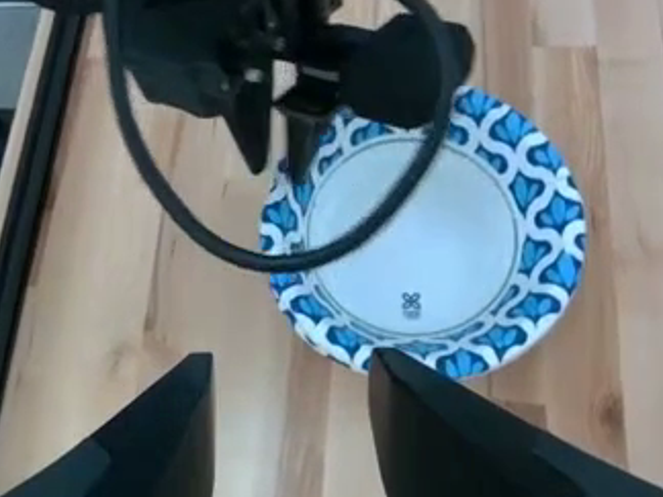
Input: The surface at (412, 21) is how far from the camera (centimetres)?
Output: 29.9
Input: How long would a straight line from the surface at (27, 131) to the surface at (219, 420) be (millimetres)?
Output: 272
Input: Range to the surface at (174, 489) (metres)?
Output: 0.068
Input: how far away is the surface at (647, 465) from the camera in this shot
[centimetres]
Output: 41.2
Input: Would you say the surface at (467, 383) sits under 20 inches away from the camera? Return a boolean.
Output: True
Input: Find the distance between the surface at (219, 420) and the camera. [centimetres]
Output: 42.6
